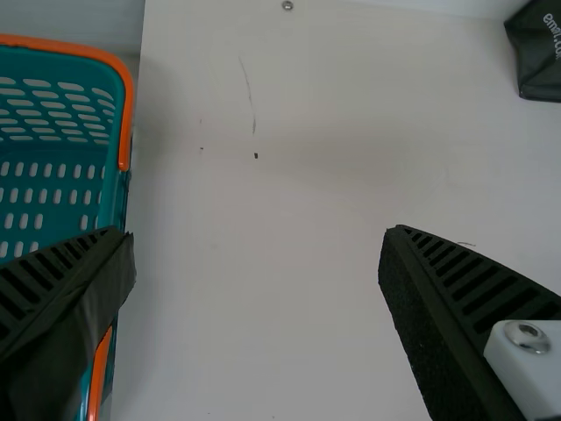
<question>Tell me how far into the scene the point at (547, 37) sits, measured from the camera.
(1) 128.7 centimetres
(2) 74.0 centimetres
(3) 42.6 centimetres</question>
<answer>3</answer>
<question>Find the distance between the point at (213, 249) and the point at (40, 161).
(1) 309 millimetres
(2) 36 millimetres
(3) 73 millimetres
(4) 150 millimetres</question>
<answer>1</answer>
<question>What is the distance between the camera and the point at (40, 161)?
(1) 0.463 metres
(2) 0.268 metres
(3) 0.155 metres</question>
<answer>1</answer>
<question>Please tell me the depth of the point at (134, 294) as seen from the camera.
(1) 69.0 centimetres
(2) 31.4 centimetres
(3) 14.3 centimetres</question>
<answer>2</answer>
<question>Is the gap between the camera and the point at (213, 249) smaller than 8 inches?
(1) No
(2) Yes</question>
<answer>1</answer>
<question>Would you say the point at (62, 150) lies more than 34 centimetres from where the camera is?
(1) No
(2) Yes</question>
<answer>2</answer>
